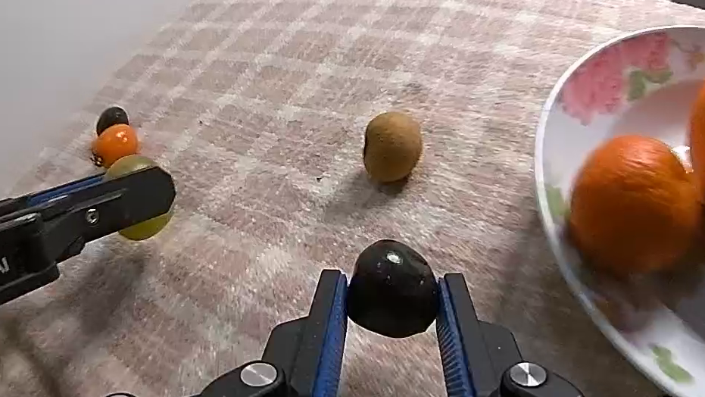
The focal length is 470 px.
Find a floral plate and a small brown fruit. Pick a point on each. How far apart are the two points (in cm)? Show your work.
Floral plate: pixel (637, 84), depth ≈ 17.5 cm
Small brown fruit: pixel (393, 135), depth ≈ 18.5 cm
Gap across the image ≈ 10.6 cm
Depth gap = 18.5 - 17.5 = 1.0 cm
Distance = sqrt(gap across the image^2 + depth gap^2) = sqrt(10.6^2 + 1.0^2) = 10.6 cm
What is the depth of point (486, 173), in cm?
19.0
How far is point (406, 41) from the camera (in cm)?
26.6
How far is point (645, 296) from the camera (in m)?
0.119
